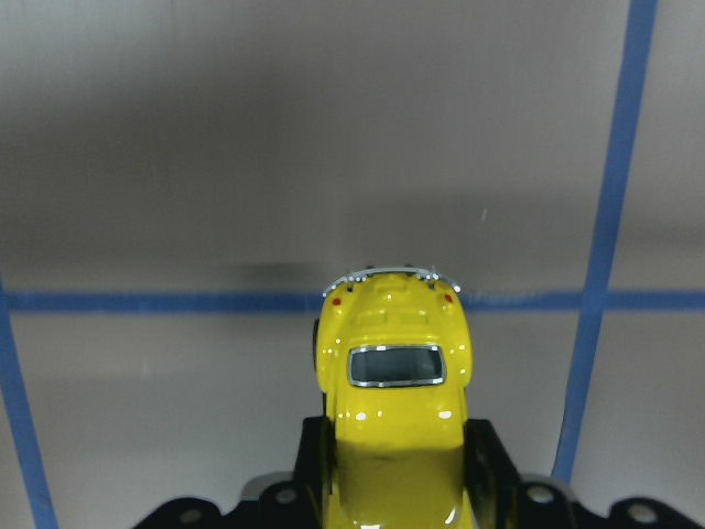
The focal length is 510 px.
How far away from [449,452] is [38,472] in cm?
19.5

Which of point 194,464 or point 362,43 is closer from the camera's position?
point 362,43

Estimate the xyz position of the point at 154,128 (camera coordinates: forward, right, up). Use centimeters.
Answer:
(18.6, -7.3, 5.0)

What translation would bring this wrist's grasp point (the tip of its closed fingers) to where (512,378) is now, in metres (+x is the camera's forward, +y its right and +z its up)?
(0.065, 0.057, 0.008)

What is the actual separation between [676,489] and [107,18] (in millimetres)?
320

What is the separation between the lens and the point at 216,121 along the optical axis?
0.611 feet

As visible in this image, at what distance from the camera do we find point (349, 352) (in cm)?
14.7

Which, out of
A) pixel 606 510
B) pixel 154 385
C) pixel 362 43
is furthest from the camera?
pixel 606 510

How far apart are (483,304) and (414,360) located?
3.06 inches

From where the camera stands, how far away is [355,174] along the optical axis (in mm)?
194

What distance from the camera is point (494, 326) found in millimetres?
217

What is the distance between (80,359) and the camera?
212mm

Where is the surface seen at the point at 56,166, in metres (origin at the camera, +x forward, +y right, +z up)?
(0.188, -0.110, 0.037)

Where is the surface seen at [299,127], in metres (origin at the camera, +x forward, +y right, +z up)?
(0.188, -0.021, 0.051)

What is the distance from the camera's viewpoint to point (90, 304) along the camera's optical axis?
0.205 m

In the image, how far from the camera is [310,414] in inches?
8.86

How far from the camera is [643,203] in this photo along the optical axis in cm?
20.4

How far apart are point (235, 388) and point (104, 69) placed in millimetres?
133

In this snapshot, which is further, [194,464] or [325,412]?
[194,464]

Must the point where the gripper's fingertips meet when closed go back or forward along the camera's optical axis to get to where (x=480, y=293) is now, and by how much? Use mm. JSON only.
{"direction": "forward", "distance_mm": 52}

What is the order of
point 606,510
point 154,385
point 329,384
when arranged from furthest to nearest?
point 606,510 → point 154,385 → point 329,384

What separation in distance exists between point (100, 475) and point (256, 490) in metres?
0.155

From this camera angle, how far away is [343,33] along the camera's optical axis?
179mm

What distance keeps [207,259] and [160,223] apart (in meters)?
0.022

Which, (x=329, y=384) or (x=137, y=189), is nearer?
(x=329, y=384)

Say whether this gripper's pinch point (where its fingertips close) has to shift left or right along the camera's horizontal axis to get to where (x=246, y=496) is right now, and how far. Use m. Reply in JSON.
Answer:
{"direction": "left", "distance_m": 0.037}

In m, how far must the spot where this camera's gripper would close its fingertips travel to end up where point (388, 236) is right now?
0.081
